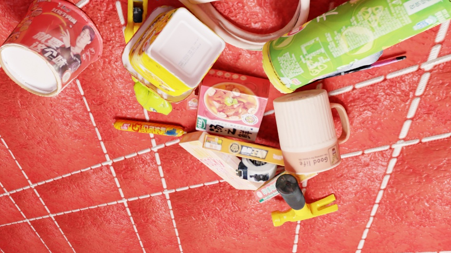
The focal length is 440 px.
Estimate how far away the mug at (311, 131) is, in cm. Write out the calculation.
Edge pixels: (311, 89), (311, 173)
Physical size: about 12.3 cm
Apparent size = 173 - 89 = 84 px
Depth = focal length * physical size / apparent size = 440 * 12.3 / 84 = 64.4 cm
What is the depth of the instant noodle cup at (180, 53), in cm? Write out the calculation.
Edge pixels: (198, 19), (145, 85)
Physical size: about 11.4 cm
Apparent size = sqrt((198 - 145)^2 + (85 - 19)^2) = 85 px
Depth = focal length * physical size / apparent size = 440 * 11.4 / 85 = 59.0 cm
